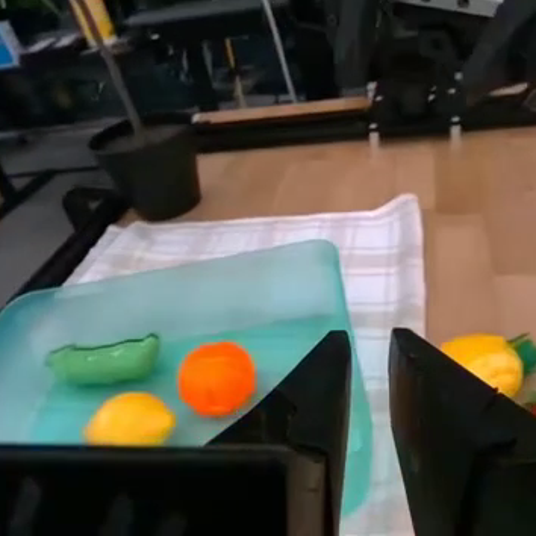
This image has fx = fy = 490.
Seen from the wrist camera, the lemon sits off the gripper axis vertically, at 0.135 m down.
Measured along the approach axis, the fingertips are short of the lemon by 0.151 m.
